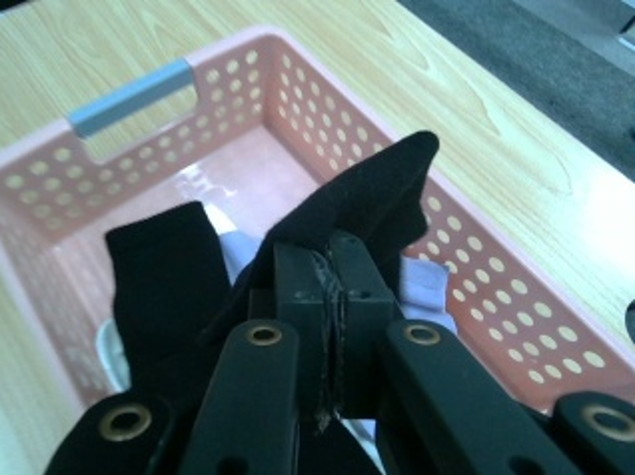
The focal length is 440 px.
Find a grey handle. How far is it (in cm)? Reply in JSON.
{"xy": [132, 96], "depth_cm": 25.9}
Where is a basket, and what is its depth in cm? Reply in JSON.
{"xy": [254, 90], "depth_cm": 31.4}
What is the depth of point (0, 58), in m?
0.39
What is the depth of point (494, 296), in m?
0.24
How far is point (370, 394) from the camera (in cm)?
7.9
